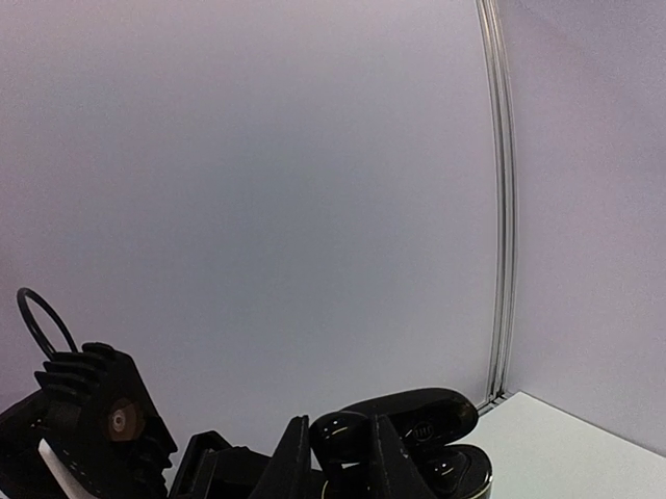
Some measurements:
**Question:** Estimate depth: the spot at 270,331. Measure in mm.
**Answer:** 476

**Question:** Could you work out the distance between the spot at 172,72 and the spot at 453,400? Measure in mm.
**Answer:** 447

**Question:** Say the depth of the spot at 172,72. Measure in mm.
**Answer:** 371

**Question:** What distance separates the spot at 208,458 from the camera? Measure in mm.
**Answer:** 130

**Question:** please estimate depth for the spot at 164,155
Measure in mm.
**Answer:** 385

